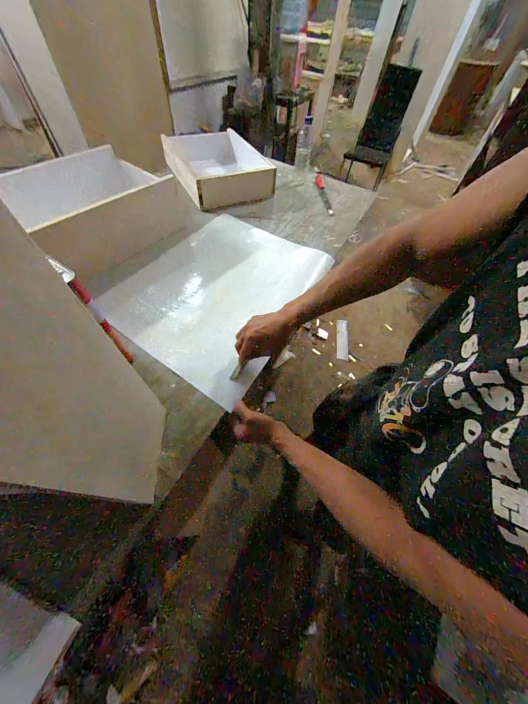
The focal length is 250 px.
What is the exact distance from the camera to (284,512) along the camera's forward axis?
37.2 cm

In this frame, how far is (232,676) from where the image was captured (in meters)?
0.20

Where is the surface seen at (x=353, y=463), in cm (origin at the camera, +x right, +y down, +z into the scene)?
(14.9, 18.7, 41.3)

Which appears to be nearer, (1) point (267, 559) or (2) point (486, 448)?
(2) point (486, 448)

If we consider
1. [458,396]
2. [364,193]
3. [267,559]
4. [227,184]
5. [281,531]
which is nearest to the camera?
[458,396]

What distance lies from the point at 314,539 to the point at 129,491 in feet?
0.97

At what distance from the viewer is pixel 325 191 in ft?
3.54

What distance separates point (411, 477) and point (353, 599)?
17.7 cm

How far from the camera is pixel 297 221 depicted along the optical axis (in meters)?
0.95

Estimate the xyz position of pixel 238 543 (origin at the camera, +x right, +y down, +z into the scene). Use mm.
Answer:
(-34, 259, 335)

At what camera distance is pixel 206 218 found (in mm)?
920

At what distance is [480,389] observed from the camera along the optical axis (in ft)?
0.67

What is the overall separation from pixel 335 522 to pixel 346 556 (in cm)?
4.4

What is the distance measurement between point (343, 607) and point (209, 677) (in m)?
0.14

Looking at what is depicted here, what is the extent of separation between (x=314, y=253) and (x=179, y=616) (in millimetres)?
878

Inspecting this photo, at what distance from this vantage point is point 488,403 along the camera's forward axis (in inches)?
7.96

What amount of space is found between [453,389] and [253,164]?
4.510 ft

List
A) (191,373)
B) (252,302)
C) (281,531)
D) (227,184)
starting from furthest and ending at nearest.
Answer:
1. (227,184)
2. (252,302)
3. (191,373)
4. (281,531)

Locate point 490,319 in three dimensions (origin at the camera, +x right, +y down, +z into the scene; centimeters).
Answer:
(19.4, -2.8, 21.2)

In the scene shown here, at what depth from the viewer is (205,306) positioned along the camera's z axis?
0.69 m

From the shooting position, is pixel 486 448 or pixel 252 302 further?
pixel 252 302

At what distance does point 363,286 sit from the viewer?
1.355 feet

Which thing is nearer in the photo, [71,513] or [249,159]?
[71,513]
